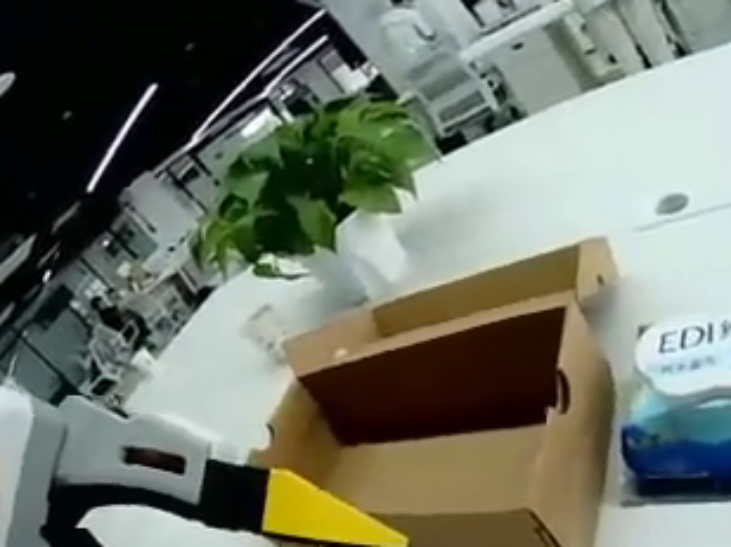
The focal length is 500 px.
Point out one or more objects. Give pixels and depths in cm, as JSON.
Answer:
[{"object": "box", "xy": [474, 422], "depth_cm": 40.1}, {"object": "potted plant", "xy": [315, 174], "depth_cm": 68.7}]

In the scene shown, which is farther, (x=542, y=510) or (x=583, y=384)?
(x=583, y=384)

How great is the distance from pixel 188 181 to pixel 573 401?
6.415 metres

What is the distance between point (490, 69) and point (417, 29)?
2.168m

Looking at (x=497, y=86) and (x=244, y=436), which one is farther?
(x=497, y=86)

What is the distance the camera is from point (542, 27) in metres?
2.785

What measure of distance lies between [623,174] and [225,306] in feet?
4.053

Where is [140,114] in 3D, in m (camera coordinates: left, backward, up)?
(2.658, -5.464, 2.054)

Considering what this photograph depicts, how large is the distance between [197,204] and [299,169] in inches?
234.20

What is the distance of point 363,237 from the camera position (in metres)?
0.749

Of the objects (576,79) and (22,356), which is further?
(22,356)

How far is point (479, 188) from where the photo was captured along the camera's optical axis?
0.876 metres

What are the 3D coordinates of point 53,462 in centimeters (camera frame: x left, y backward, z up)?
(10.9, -13.9, -6.0)

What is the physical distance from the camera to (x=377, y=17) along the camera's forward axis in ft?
16.948

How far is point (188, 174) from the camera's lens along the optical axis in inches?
238.40

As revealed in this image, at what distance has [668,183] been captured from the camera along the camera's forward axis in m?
0.506

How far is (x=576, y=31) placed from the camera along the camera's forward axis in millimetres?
2939

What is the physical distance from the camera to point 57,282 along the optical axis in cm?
574.6
